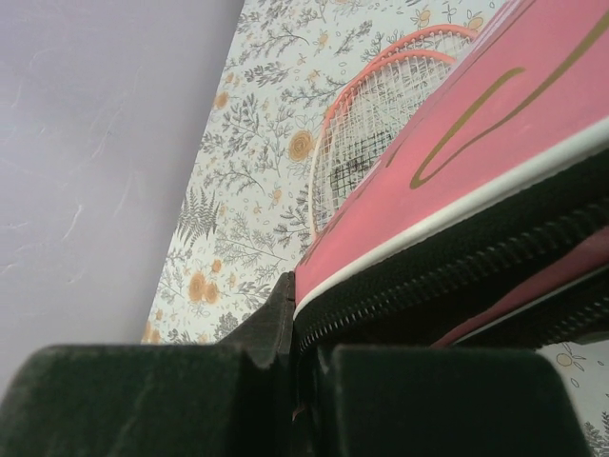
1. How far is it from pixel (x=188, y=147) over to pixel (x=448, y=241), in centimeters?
Approx. 64.8 cm.
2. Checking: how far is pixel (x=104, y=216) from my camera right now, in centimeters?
Approx. 59.0 cm.
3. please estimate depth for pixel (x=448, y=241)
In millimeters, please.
Approx. 64 mm.
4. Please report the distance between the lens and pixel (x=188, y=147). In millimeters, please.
Approx. 652 mm.
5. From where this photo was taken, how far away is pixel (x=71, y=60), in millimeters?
Approx. 511 mm.
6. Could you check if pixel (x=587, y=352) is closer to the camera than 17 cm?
No.
